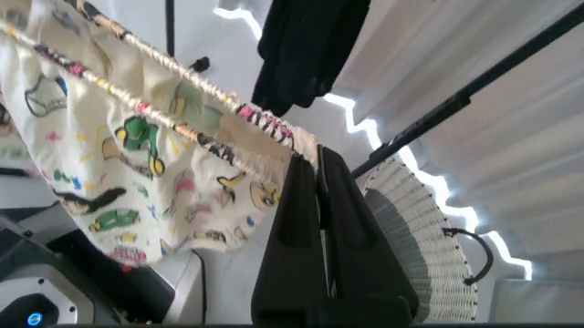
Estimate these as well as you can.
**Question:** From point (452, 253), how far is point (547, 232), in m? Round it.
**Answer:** The estimated distance from point (547, 232) to point (452, 253) is 0.67 meters.

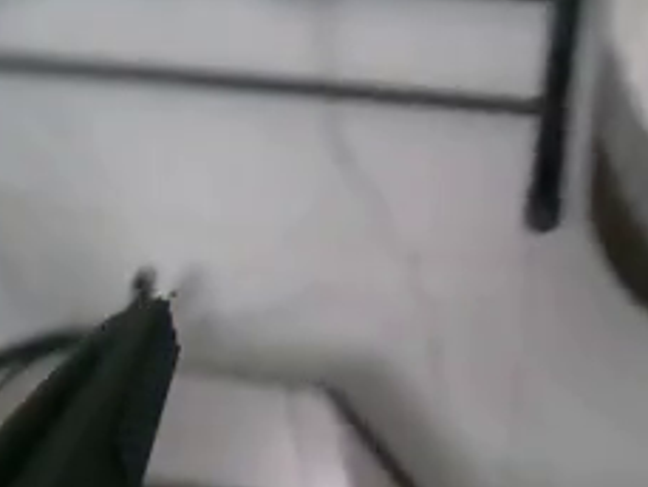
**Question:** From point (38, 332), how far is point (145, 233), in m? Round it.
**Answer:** The estimated distance from point (145, 233) to point (38, 332) is 0.16 meters.

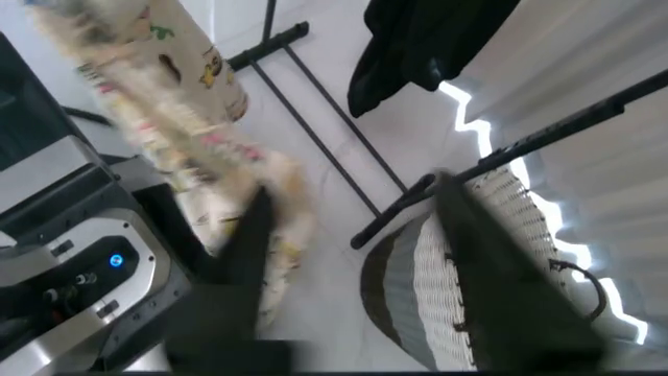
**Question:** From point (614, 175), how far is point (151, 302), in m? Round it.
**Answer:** The estimated distance from point (151, 302) to point (614, 175) is 1.27 meters.

